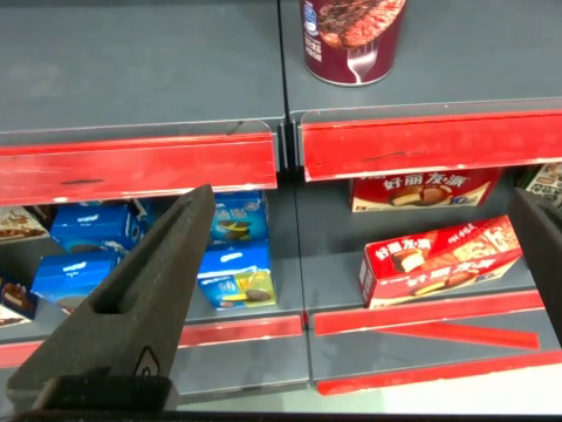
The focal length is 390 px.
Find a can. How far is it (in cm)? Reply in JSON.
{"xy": [350, 27], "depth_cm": 21.8}
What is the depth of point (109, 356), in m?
0.067
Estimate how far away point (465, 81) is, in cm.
26.1
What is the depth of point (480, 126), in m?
0.250
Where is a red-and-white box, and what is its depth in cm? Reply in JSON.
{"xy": [417, 265], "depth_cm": 47.1}
